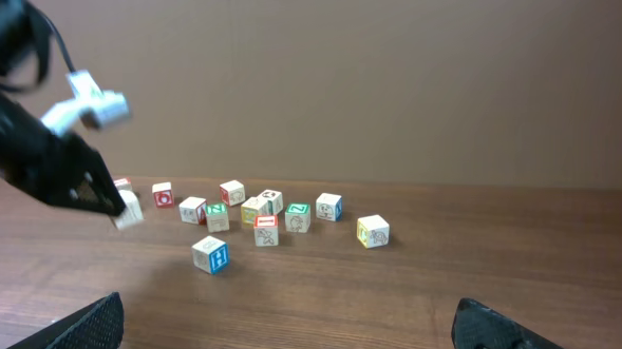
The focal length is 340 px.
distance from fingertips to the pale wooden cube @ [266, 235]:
35.8cm
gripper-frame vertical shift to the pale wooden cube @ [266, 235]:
down: 17.2cm
